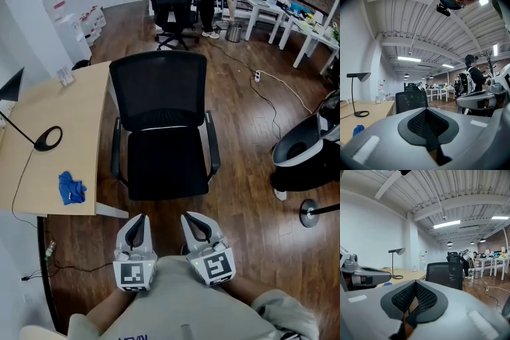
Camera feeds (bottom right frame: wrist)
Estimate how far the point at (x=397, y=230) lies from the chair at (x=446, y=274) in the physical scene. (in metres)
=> Somewhere around 1.872 m.
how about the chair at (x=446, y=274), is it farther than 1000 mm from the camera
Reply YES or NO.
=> NO
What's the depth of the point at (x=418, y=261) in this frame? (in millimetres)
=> Looks like 2184 mm.
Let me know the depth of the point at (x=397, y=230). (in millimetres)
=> That's 1634 mm.
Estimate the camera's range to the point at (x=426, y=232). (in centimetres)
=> 374.0 cm, roughly.
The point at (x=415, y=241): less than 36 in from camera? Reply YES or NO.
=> NO
